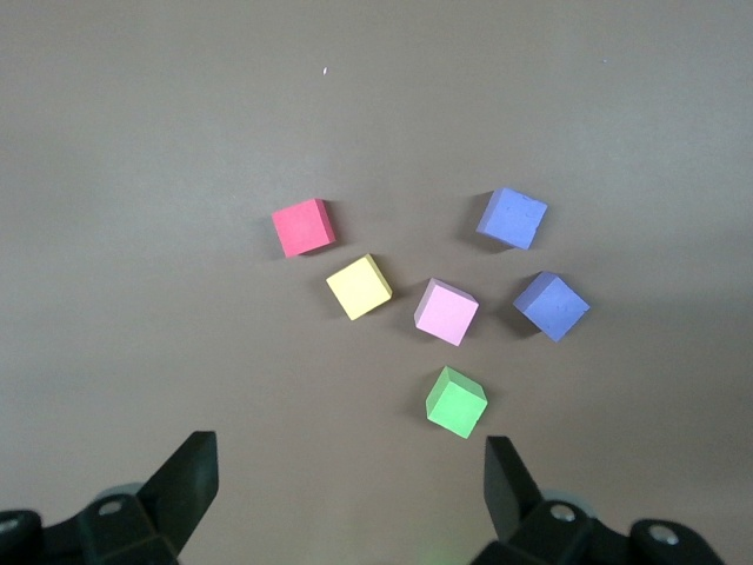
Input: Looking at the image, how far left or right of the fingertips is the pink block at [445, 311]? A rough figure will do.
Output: Right by 9 cm
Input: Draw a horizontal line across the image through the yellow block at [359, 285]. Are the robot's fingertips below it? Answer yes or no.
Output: Yes
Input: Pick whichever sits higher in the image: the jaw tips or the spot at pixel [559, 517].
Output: The jaw tips
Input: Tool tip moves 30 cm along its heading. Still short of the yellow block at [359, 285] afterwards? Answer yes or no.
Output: Yes
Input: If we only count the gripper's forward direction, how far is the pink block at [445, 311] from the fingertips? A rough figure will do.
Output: 41 cm
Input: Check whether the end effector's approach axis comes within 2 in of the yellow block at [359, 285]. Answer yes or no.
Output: Yes
